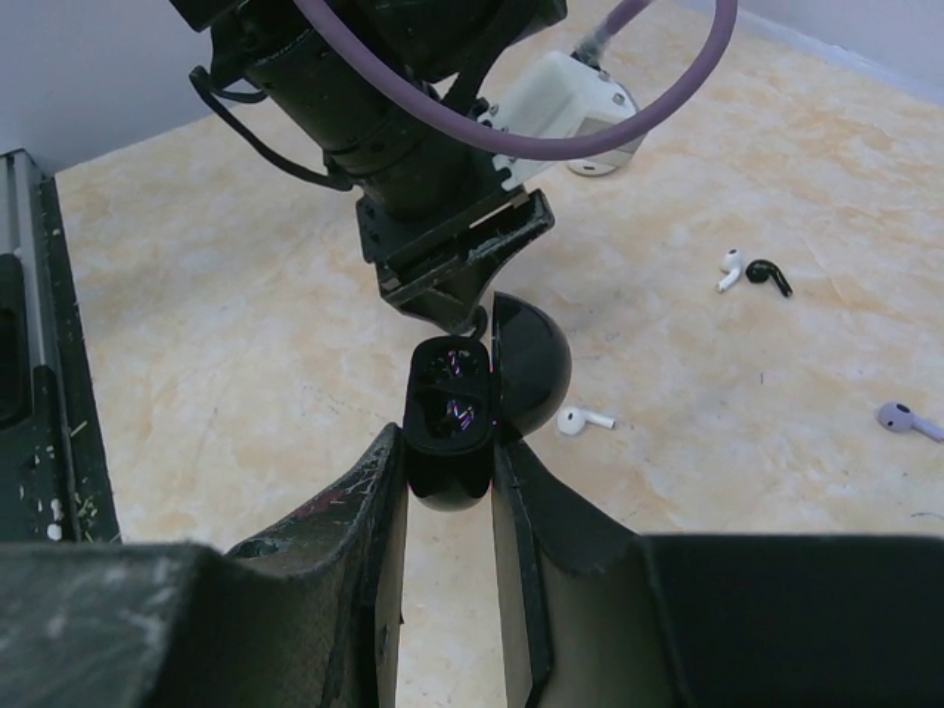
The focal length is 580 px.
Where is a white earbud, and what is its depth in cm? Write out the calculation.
Position in the image: (571, 419)
Edge pixels: (558, 421), (615, 421)
Size in pixels = 615 - 558 = 57 px
Real size: about 3.3 cm
Depth = focal length * real size / size in pixels = 580 * 3.3 / 57 = 33.6 cm
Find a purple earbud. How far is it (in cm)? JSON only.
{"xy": [896, 416], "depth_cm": 30.3}
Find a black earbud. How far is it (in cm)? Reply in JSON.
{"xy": [761, 272], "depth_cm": 38.2}
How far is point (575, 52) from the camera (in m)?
0.286
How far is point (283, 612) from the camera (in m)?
0.047
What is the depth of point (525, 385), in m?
0.123
